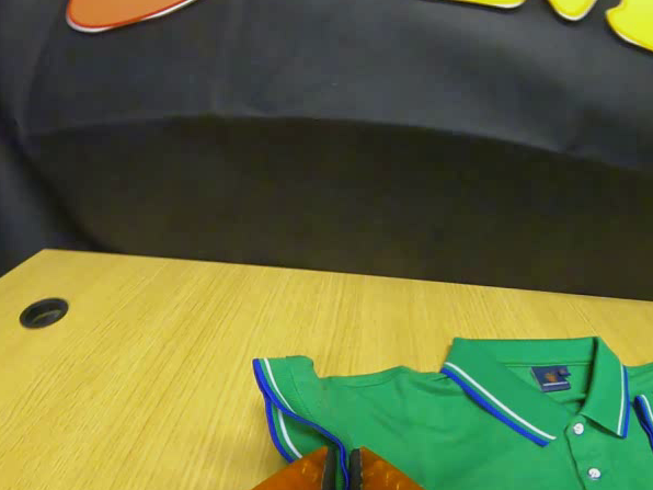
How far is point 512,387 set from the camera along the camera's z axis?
0.671ft

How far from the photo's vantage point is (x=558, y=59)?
22.4cm

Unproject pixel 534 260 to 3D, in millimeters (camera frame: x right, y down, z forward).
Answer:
(214, 11, 318)

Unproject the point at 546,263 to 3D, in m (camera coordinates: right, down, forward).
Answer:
(0.230, 0.015, 0.318)

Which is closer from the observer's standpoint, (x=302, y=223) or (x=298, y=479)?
(x=298, y=479)

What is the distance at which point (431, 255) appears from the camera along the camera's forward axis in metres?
0.331

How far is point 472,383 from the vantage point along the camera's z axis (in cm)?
21.2

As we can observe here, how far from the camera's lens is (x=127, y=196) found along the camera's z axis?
332 millimetres

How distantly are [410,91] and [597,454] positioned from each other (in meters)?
0.341

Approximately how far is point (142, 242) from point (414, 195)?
0.293 meters

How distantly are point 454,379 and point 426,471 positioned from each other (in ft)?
0.276

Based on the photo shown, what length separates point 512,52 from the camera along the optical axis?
0.755 feet

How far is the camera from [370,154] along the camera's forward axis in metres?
0.292

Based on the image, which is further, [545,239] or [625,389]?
[545,239]

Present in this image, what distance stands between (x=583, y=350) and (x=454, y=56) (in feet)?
1.010

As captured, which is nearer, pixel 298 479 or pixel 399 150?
pixel 298 479

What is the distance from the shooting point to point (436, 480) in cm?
14.3

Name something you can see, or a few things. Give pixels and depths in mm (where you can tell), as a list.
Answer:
- wood-grain bench [93, 414]
- green knit polo shirt [585, 468]: 132 mm
